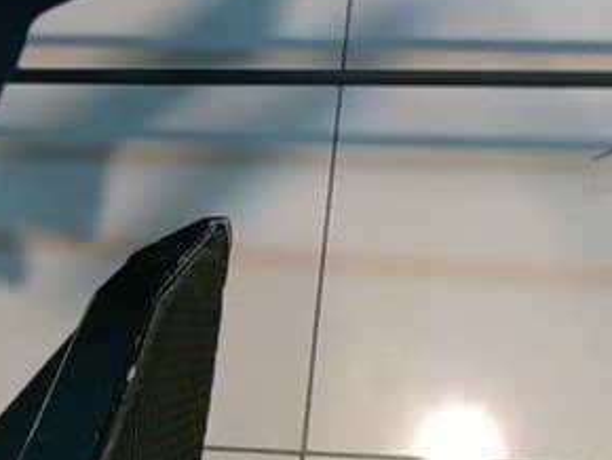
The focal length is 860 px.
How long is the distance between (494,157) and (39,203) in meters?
0.432

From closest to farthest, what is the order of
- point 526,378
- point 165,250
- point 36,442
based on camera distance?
point 36,442 < point 165,250 < point 526,378

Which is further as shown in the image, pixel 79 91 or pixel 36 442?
pixel 79 91

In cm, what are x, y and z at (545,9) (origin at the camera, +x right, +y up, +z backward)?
(23.9, 22.0, -81.5)

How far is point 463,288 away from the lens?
0.744 metres

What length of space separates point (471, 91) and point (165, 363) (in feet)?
2.454

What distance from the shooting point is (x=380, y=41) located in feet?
2.747

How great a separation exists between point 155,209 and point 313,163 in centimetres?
15.3

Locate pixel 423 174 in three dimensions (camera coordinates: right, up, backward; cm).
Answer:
(10.9, 5.2, -78.5)

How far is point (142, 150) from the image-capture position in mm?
845

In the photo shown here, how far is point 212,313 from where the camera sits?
0.109m

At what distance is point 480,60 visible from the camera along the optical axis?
2.656 ft

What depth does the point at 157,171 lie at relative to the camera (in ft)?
2.737

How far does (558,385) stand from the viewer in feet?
2.303

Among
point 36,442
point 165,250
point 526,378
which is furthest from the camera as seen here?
point 526,378

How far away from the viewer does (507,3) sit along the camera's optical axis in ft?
2.711

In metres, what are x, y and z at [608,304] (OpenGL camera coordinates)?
(0.259, -0.065, -0.716)

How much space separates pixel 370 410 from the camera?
2.370 ft

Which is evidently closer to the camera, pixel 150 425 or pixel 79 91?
pixel 150 425

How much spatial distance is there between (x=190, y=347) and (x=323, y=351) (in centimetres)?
65.4

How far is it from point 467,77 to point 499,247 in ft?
0.514

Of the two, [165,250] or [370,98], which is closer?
[165,250]

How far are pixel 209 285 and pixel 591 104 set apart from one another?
73.6cm
